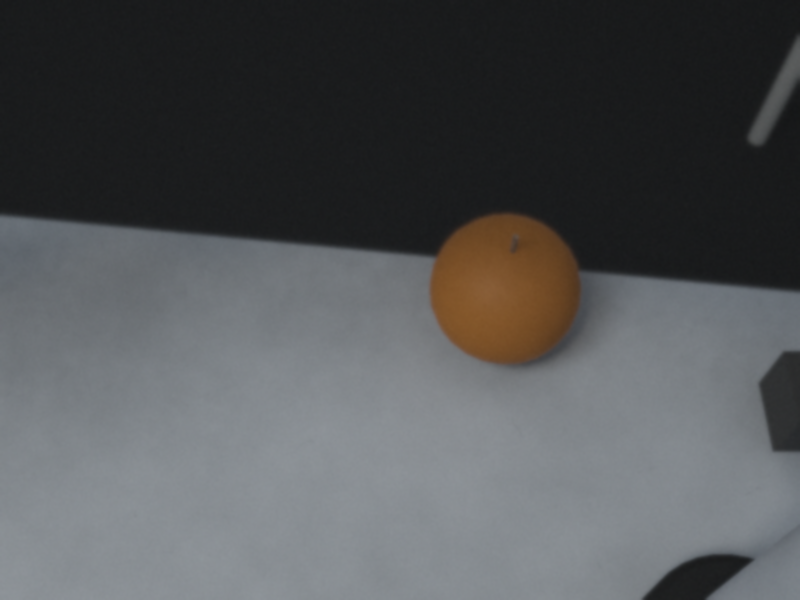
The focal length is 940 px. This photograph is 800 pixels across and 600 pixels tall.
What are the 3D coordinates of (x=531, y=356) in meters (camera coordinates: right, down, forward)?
(0.055, 0.024, 0.395)

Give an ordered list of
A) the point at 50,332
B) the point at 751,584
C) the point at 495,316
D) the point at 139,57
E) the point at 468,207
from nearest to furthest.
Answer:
the point at 751,584
the point at 495,316
the point at 50,332
the point at 468,207
the point at 139,57

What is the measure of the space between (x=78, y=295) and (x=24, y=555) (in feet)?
0.397

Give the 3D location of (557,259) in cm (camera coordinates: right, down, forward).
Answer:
(6.4, -1.7, 38.6)

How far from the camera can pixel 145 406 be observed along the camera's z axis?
1.344 ft

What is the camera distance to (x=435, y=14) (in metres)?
1.668

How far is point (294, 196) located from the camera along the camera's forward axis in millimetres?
1459

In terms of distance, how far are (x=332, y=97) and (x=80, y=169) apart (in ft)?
1.377

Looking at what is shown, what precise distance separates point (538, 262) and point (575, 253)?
1.054 m

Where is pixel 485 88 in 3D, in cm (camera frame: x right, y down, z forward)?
(14.3, -35.4, 158.0)

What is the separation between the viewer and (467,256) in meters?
0.385

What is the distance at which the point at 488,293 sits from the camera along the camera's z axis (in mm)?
377

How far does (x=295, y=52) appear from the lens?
1616 millimetres

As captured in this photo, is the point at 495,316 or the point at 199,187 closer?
the point at 495,316

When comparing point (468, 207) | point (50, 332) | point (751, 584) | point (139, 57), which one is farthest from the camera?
point (139, 57)

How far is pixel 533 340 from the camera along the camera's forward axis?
0.385 m

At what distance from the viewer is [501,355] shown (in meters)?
0.391

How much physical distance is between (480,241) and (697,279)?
1085mm

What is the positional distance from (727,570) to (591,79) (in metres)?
1.353

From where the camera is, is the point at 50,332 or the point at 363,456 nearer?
the point at 363,456

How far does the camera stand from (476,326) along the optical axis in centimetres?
38.3

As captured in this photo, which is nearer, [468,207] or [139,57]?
[468,207]

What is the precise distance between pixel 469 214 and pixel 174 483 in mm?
1093
